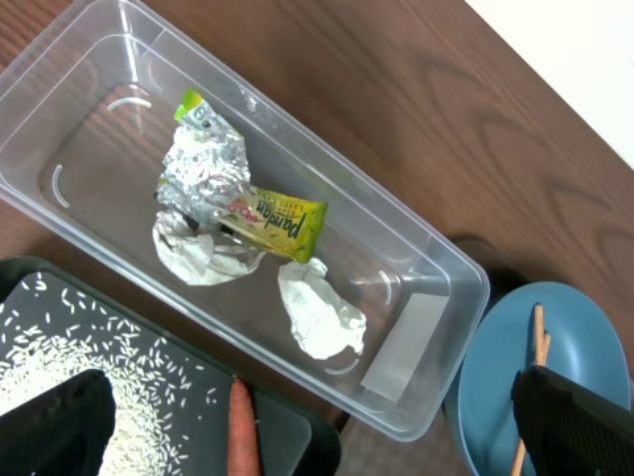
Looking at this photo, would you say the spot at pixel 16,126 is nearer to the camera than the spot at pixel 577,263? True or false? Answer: True
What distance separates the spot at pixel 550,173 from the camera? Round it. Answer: 19 in
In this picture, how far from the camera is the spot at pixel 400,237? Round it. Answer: 13 in
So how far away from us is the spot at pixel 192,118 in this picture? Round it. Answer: 12 in
